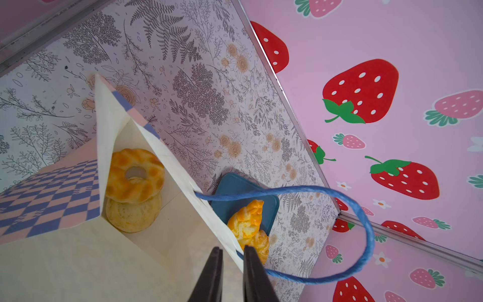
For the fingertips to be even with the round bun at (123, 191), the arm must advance 0.16m.
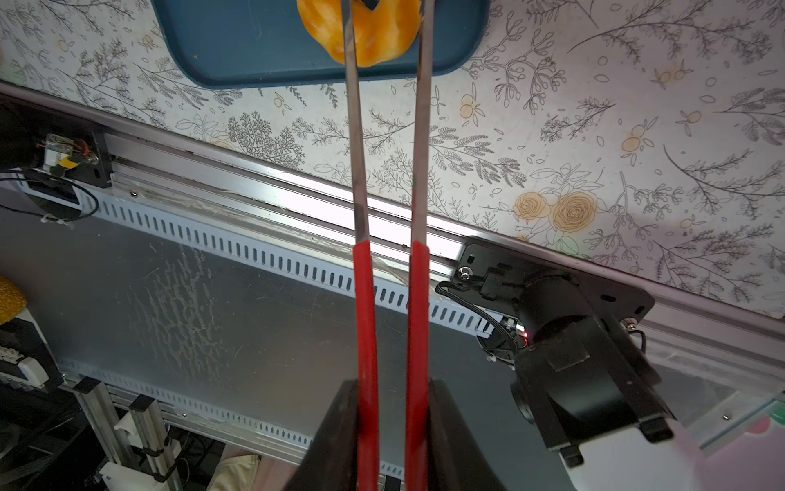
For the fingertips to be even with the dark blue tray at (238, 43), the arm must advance 0.22m.
